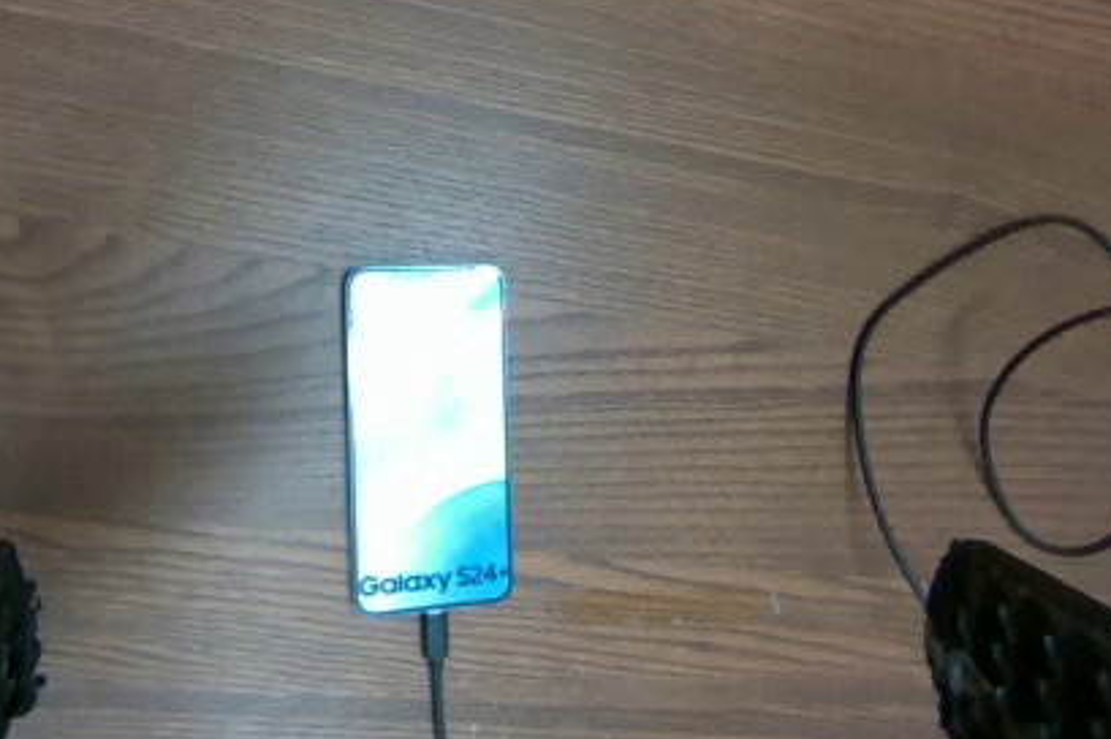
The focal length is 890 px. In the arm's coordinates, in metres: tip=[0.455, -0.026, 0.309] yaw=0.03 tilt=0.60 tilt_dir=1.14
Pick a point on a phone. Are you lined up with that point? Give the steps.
Phone: at (427, 313)
Where the gripper would land if lowered vertically: (246, 401)
Offset right in the picture ≈ 0.080 m
Offset up in the picture ≈ 0.041 m
Picture right, in the arm's axes = (cos(yaw), sin(yaw)) = (cos(0.03), sin(0.03)) = (1.000, 0.030)
Picture up, in the arm's axes = (-sin(yaw), cos(yaw)) = (-0.030, 1.000)
Move = offset right × picture right + offset up × picture up = 0.080 × (1.000, 0.030) + 0.041 × (-0.030, 1.000) = (0.079, 0.043) m
Target = tip + move = (0.455, -0.026) + (0.079, 0.043) = (0.534, 0.017) m
Length of the move = √(0.079² + 0.043²) = 0.090 m
Lined up (within 0.02 m)? 0.090 ≥ 0.02, so no
